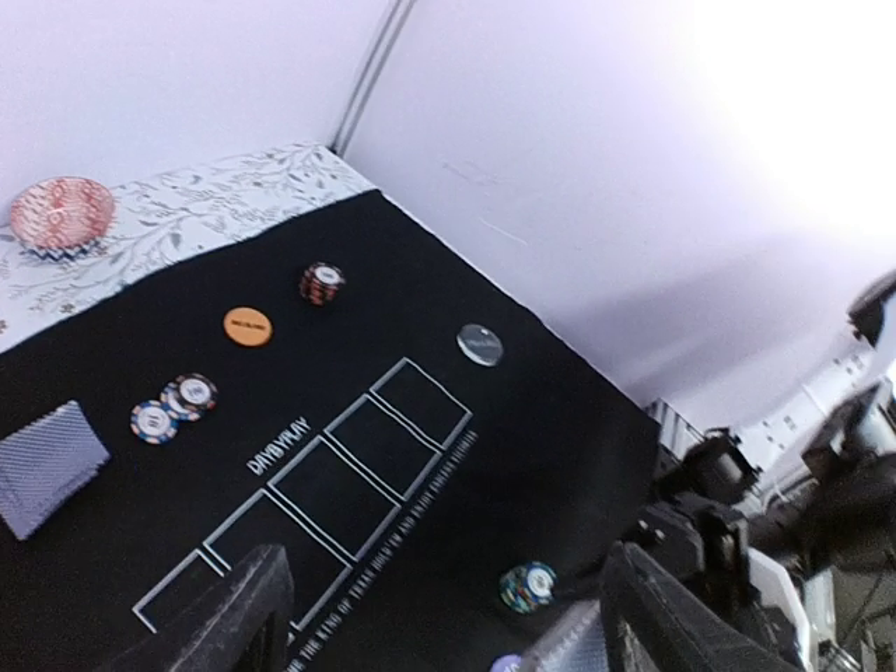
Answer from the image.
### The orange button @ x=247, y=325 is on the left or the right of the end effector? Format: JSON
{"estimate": "left"}

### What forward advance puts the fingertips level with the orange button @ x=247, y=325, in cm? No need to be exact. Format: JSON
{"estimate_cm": 35}

